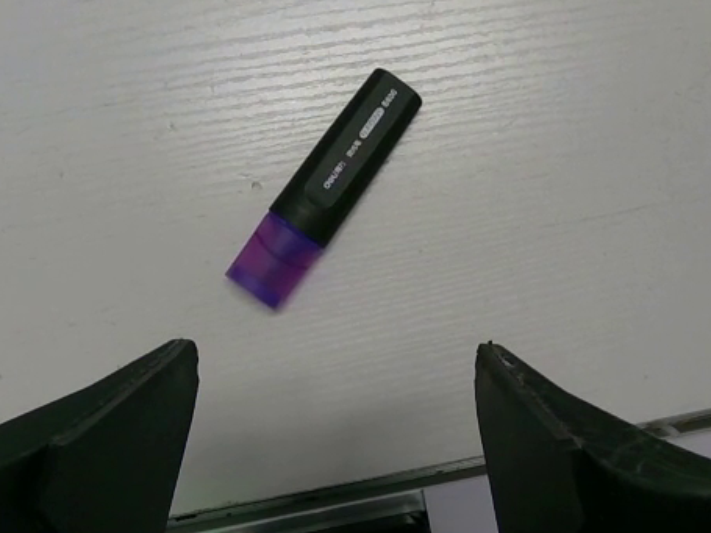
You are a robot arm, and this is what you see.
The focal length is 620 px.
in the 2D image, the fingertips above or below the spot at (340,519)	above
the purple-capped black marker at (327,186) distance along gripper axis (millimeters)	103
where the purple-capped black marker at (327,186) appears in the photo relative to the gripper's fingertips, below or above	above
